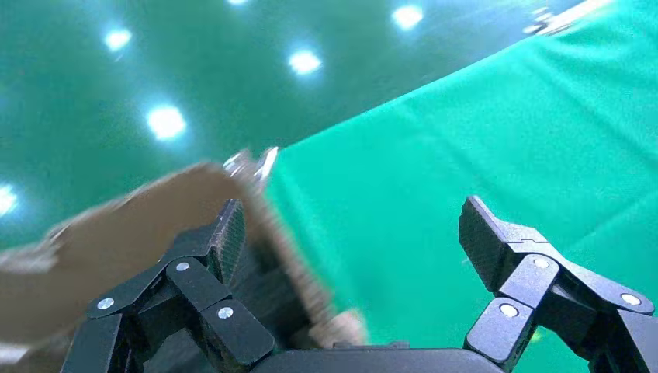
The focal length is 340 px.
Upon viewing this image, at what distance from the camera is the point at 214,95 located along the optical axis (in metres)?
0.528

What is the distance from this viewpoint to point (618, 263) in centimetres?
44.3

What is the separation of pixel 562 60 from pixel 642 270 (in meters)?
0.367

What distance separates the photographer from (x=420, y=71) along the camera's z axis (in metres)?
0.568

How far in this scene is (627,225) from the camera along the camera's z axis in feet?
1.530

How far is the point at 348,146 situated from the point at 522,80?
1.077 ft

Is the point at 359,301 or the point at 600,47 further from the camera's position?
the point at 600,47

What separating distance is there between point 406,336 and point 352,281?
0.088m

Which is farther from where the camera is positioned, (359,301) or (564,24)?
(564,24)

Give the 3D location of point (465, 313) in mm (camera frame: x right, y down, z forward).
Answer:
(166, 151, 412)

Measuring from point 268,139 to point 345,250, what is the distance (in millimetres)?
198

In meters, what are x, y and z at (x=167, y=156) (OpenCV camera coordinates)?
(-0.231, -0.049, 0.480)

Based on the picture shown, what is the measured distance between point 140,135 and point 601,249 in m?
0.665

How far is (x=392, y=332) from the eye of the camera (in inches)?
15.73

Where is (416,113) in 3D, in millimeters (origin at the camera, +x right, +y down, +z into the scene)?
(136, -121, 530)

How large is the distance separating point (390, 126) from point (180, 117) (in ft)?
1.050

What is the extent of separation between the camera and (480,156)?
0.503m

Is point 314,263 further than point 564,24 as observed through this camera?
No

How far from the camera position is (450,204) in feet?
1.545

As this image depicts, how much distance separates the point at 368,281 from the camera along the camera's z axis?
0.423 metres

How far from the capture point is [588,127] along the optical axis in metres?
0.534
